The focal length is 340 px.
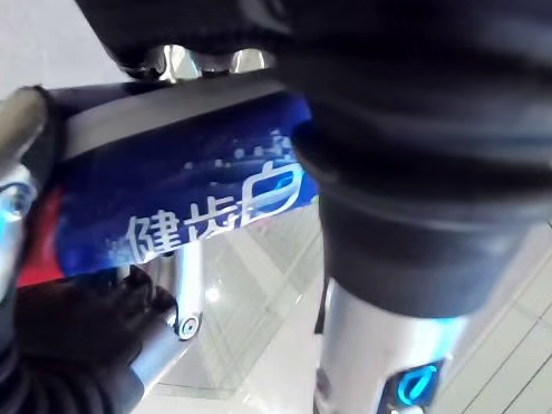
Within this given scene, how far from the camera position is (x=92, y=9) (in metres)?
0.077

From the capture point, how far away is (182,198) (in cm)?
11.2

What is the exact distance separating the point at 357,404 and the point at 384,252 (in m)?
0.061

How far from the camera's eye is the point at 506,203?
66 millimetres

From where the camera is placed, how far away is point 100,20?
81mm

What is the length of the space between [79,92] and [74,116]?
12 millimetres

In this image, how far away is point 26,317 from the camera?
14.8 centimetres

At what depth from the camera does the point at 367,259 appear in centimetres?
7.8

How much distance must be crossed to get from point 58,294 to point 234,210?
0.354 ft

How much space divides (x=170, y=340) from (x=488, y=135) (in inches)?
6.49

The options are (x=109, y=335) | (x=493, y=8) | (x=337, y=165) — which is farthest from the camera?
(x=109, y=335)

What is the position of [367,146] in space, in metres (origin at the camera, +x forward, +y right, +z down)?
(0.070, 0.019, -0.012)

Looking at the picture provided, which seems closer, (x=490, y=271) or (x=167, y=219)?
(x=490, y=271)

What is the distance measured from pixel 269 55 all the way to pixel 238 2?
0.042 ft

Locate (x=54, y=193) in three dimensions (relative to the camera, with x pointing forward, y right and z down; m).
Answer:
(0.108, -0.073, -0.004)

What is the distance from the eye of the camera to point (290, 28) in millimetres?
69

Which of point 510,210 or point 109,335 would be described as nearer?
point 510,210

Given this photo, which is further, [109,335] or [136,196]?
[109,335]

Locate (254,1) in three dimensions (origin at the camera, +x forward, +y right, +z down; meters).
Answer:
(0.068, -0.004, -0.042)

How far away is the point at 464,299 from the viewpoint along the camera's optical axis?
8.0 centimetres

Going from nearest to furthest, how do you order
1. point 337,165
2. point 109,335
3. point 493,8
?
1. point 493,8
2. point 337,165
3. point 109,335

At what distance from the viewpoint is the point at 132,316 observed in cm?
16.9

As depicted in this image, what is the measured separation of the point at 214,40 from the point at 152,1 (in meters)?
0.015
